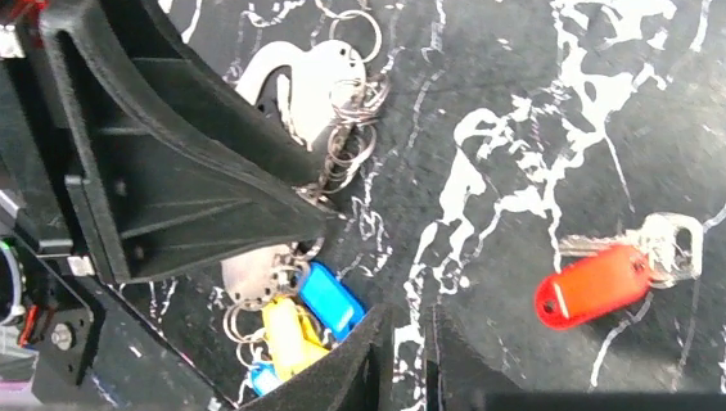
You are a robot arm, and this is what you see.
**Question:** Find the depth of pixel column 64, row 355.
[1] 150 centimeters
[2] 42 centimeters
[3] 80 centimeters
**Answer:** 2

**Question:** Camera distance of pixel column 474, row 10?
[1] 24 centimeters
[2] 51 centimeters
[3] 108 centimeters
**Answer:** 1

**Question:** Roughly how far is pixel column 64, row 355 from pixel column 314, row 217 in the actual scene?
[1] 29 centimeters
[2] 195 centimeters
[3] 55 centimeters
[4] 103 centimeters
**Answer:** 1

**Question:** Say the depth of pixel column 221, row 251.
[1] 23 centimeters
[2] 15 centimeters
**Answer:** 1

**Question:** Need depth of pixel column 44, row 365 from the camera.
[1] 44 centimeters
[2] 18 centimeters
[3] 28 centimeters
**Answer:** 1

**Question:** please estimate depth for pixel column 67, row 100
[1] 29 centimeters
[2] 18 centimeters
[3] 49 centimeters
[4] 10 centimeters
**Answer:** 2

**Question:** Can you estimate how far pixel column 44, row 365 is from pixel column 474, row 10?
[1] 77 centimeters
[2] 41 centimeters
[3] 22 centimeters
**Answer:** 2

